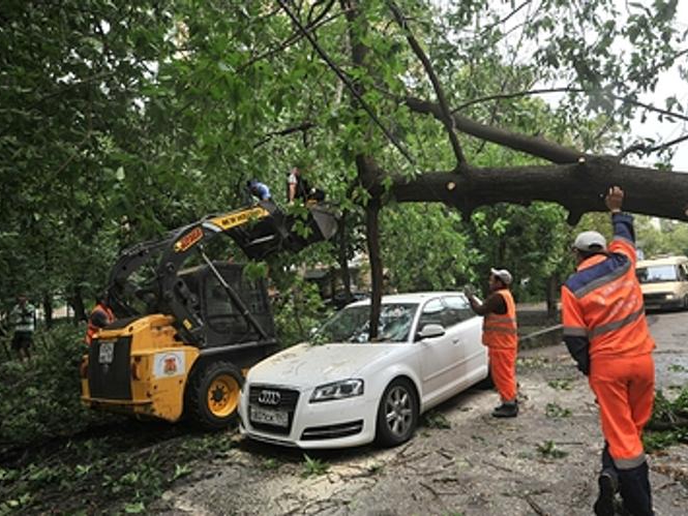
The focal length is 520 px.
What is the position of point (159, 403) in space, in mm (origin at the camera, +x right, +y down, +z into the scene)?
(-2114, 1674, 6019)

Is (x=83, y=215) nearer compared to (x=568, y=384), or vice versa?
(x=83, y=215)

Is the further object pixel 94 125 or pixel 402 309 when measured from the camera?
pixel 402 309

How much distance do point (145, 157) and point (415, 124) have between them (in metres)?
3.17

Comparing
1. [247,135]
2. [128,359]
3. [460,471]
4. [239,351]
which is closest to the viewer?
[247,135]

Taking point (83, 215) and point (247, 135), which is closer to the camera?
point (247, 135)

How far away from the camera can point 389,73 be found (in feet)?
13.5

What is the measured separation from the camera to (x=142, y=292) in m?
7.07

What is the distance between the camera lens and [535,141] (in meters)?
5.49

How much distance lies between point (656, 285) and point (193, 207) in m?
16.4

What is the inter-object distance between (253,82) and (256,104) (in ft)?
0.59

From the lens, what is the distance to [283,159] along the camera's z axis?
8280 mm

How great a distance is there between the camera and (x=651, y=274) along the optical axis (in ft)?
61.8

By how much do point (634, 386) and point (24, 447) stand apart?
7.20 m

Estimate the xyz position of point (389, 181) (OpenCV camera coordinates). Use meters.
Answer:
(0.50, -0.85, 5.77)

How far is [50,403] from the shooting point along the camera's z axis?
7.86 metres

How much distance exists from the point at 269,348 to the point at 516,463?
13.0 feet

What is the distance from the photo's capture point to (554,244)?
567 inches

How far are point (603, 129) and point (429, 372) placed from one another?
3.69m

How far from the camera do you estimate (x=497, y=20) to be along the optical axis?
6.20 metres

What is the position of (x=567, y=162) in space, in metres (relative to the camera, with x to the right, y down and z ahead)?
(2.24, -0.95, 5.22)

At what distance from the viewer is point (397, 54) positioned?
176 inches

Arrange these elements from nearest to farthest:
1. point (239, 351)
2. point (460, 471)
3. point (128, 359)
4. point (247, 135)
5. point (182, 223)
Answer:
point (247, 135) < point (460, 471) < point (128, 359) < point (239, 351) < point (182, 223)
